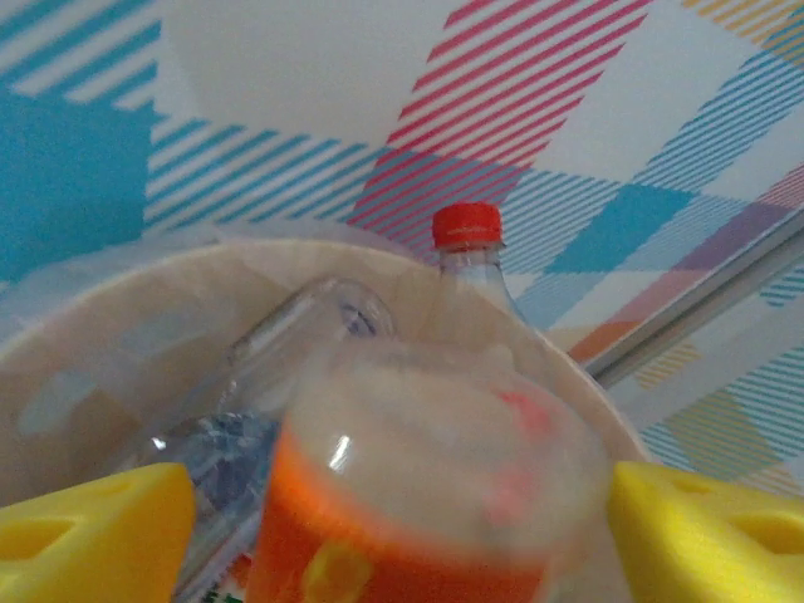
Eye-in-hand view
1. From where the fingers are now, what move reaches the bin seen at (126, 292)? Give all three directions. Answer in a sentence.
The move is 88 millimetres to the left, 6 millimetres up and 77 millimetres forward.
